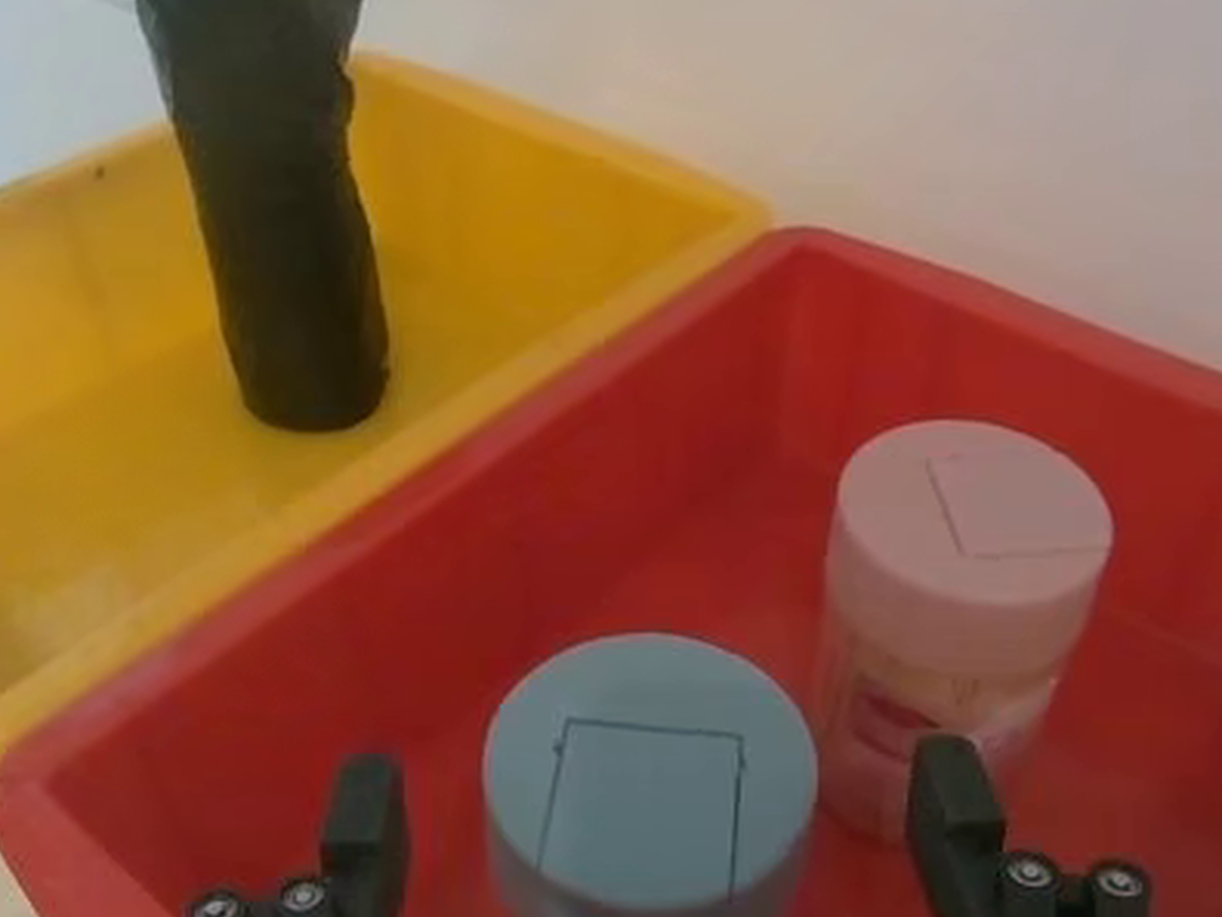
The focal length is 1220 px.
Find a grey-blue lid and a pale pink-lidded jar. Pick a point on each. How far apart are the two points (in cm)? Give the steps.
Grey-blue lid: at (649, 767), depth ≈ 15.5 cm
Pale pink-lidded jar: at (973, 535), depth ≈ 18.1 cm
Difference in the image plane ≈ 5.7 cm
Depth difference = 18.1 - 15.5 = 2.6 cm
Total distance = sqrt(difference in the image plane^2 + depth difference^2) = sqrt(5.7^2 + 2.6^2) = 6.3 cm
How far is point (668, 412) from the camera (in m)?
0.28
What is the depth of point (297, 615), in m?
0.22
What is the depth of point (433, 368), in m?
0.36
